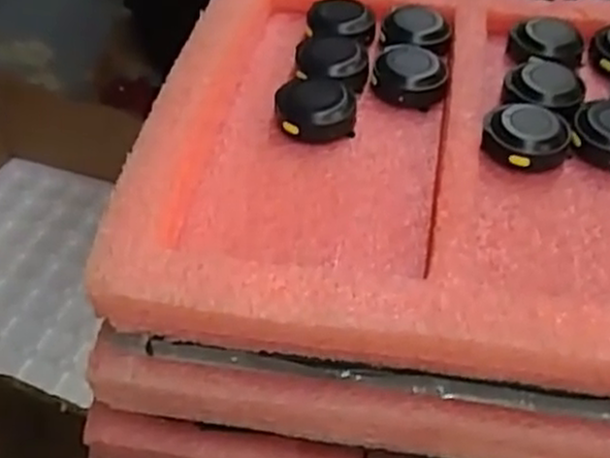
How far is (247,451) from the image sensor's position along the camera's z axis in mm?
271

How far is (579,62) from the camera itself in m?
0.319

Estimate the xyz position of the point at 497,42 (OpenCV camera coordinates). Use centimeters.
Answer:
(8.3, -8.1, 33.3)

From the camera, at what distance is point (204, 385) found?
24.8 cm

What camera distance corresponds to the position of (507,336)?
0.693 feet

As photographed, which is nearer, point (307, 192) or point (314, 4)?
point (307, 192)

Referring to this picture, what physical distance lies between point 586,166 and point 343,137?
0.089 metres

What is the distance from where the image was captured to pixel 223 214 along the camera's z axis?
0.267 meters

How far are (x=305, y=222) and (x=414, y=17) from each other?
0.119m

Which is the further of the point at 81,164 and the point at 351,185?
the point at 81,164

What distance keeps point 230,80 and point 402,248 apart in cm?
10.7

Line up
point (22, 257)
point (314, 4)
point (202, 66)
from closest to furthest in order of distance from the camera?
point (202, 66) < point (314, 4) < point (22, 257)

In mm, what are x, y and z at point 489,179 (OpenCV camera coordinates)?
(66, -18, 275)

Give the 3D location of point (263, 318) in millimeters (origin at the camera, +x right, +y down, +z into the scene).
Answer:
(-12, 25, 219)

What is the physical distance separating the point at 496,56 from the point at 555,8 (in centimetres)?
3.9

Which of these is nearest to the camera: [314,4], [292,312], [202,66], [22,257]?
[292,312]

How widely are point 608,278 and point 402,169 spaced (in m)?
0.079

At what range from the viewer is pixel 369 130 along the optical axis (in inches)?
11.58

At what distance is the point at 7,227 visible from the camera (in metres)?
0.997

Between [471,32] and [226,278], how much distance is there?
16.3 cm

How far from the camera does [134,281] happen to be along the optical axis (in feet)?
0.741

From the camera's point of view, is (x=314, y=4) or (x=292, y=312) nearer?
(x=292, y=312)

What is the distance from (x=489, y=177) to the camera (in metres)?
0.276
